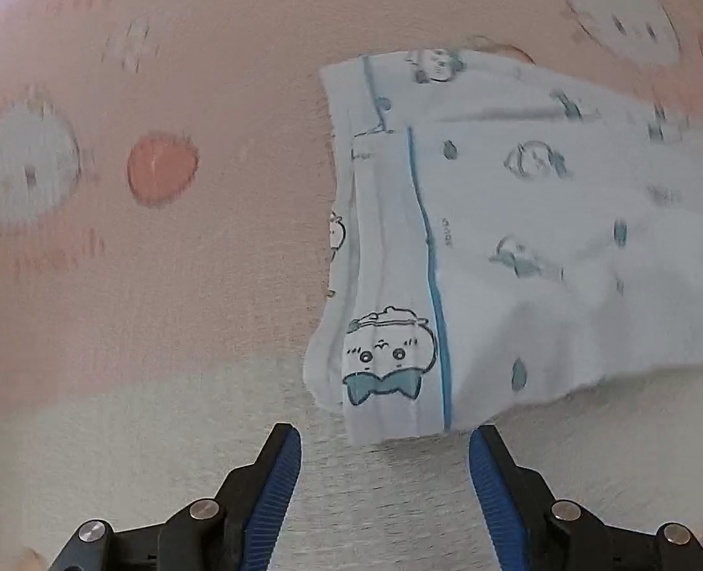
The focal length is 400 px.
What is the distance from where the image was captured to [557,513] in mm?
62

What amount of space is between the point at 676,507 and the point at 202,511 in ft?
0.63

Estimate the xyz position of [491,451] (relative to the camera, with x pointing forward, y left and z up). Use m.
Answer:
(0.091, -0.035, -0.042)

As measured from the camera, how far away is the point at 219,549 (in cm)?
6.1

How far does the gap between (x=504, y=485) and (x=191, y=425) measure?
150 mm

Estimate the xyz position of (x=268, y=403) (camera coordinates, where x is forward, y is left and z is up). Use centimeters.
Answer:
(17.1, 3.8, -5.2)

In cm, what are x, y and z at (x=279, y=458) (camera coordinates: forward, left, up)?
(9.3, 1.9, -4.3)

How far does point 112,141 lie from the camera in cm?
28.3

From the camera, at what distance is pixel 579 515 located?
0.198 ft

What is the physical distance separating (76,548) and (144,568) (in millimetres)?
15

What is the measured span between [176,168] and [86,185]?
105 millimetres

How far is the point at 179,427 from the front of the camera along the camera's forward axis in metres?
0.17

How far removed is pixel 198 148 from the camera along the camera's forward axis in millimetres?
263

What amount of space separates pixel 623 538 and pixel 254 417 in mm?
151

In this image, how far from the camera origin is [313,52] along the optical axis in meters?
0.26

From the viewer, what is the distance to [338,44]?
10.07 inches

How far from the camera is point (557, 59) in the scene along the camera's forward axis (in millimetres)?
236
